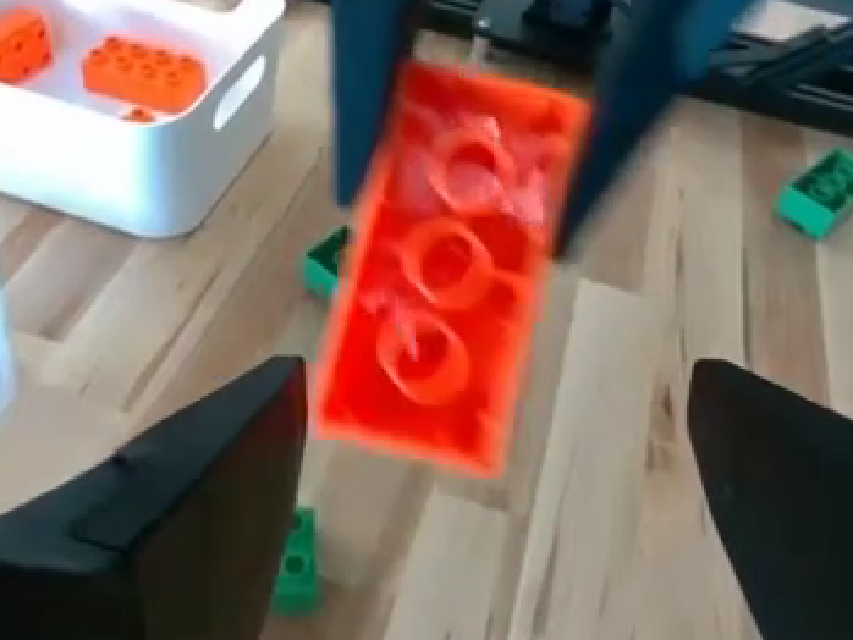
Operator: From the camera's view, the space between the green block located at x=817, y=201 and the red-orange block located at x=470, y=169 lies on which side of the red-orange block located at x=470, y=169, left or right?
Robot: right
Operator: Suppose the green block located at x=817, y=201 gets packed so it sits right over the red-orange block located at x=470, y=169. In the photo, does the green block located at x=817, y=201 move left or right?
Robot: left
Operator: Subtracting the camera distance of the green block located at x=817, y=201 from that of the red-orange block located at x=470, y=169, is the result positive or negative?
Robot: negative
